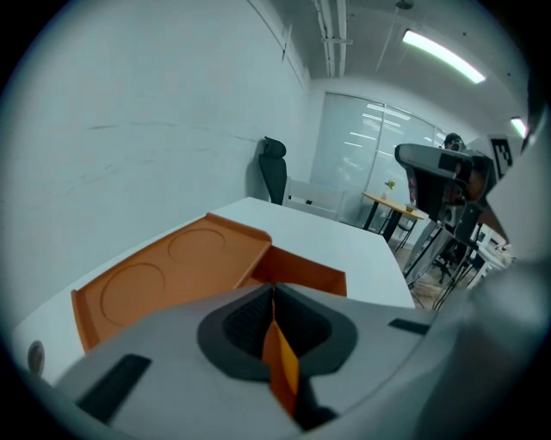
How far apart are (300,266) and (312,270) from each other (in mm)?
19

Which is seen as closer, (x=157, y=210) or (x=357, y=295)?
(x=357, y=295)

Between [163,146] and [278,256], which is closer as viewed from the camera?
[278,256]

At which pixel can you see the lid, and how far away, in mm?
(173, 270), 119 mm

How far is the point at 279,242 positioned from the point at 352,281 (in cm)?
19.2

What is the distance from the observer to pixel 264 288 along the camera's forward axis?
0.316ft

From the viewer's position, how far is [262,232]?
18.8 centimetres

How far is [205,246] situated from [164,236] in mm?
66

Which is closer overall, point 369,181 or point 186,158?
point 186,158

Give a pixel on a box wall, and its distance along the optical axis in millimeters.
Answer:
(301, 273), 195 millimeters

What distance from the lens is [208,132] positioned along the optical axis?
52.6 centimetres

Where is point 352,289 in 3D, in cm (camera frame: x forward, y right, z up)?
(21.8, 15.2, -13.9)

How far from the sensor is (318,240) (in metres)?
0.361

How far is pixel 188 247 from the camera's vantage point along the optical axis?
0.494ft

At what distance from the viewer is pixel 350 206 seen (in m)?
2.294

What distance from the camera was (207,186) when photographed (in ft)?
2.092

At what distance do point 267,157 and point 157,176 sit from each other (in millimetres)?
785

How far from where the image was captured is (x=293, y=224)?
0.418m

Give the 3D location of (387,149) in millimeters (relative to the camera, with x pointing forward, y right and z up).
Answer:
(1674, 1944, 1231)
